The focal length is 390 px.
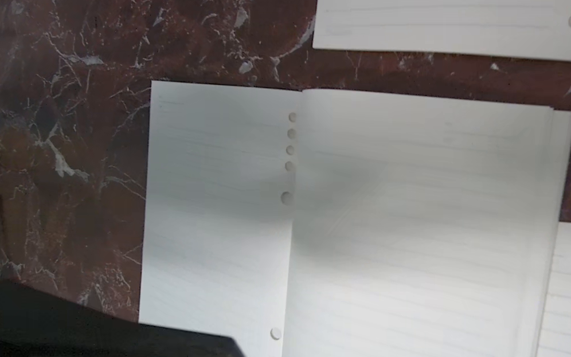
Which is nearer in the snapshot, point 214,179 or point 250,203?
point 250,203

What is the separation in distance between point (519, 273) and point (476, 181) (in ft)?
0.149

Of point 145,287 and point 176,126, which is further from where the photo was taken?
point 145,287

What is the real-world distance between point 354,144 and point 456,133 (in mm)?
61

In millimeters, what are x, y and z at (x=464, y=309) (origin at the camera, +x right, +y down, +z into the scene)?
(90, 62, 179)

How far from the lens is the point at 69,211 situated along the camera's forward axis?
458mm

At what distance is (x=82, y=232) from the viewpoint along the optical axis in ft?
1.450

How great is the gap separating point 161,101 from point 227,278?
14.5 cm

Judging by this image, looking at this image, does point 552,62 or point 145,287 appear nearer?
point 552,62

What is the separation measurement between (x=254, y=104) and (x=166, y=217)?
13.0cm

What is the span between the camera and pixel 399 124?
0.202 metres

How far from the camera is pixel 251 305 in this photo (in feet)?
0.935

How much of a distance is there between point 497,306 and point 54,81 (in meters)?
0.469

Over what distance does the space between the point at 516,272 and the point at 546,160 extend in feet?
0.167

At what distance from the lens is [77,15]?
432 mm

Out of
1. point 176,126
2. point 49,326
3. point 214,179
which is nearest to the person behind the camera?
point 49,326

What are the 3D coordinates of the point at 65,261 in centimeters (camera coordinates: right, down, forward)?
(-22.1, 8.2, 47.0)

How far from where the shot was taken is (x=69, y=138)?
45.2 centimetres

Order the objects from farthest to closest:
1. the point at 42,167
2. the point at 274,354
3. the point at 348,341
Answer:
1. the point at 42,167
2. the point at 274,354
3. the point at 348,341

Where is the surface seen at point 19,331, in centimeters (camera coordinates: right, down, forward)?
(-7.9, 4.5, 14.2)

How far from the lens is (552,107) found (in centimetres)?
15.1

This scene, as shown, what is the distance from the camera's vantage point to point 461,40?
0.178m

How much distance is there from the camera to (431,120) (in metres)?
0.189
